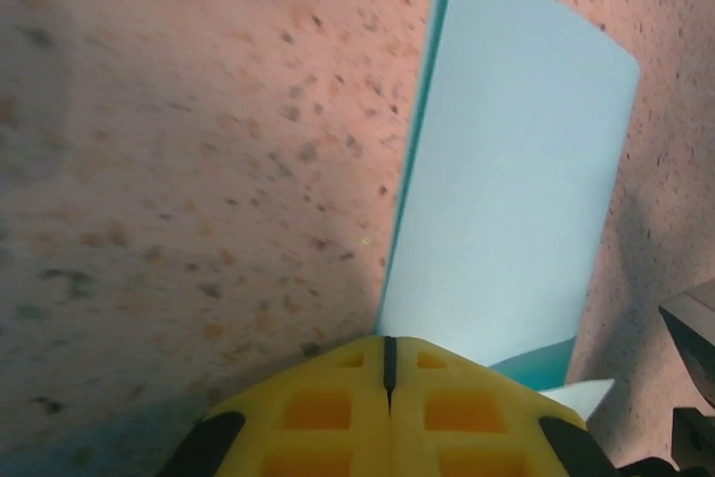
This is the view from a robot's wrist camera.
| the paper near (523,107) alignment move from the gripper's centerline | Right 0.033 m, then up 0.037 m |
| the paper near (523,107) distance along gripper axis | 0.049 m |
